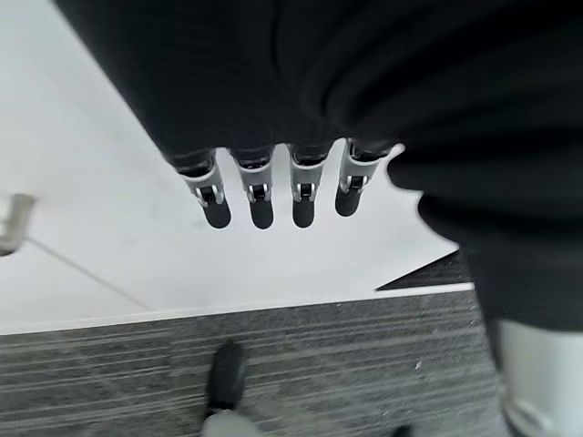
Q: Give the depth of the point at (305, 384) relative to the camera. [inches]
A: around 22.3 inches
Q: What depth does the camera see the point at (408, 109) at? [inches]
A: around 1.8 inches
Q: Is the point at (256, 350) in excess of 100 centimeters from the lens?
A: no
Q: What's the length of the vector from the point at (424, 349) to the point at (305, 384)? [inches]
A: around 10.8 inches
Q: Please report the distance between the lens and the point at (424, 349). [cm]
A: around 63.3 centimeters
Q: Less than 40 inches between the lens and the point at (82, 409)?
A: yes
